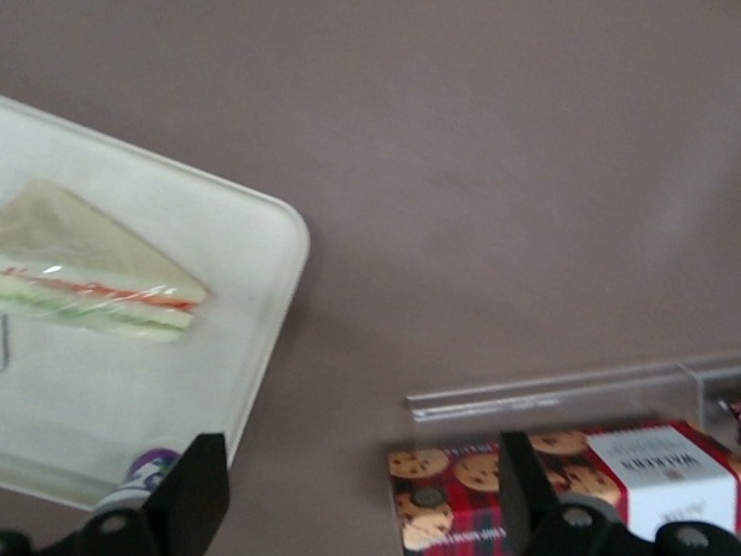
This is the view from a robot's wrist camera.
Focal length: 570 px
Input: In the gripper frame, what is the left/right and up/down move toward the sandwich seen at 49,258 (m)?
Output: Correction is 0.249 m to the left and 0.015 m up.
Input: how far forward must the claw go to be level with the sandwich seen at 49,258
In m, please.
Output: 0.259 m.
